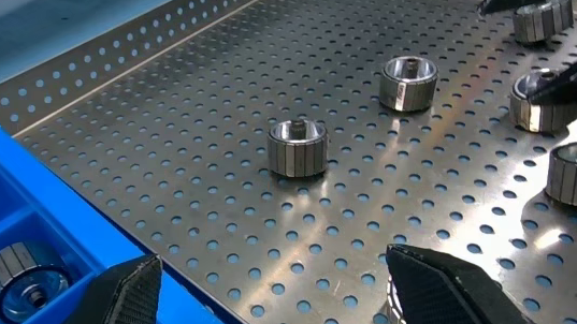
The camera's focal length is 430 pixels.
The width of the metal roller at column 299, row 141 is 36 mm.
